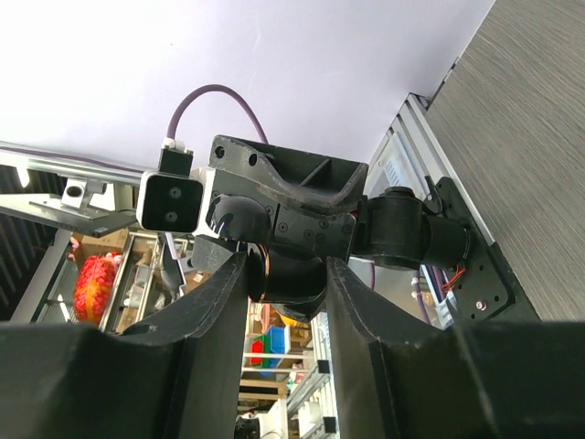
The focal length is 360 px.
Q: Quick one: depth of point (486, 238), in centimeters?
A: About 41.4 cm.
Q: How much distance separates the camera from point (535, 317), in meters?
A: Approximately 0.340 m.
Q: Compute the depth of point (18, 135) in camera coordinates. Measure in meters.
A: About 0.650 m from the camera.
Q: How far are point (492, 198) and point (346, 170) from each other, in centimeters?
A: I'd say 29.1 cm.
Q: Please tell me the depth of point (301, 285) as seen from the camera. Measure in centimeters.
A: It's roughly 15.1 cm from the lens.
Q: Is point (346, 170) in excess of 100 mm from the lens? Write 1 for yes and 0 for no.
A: 1
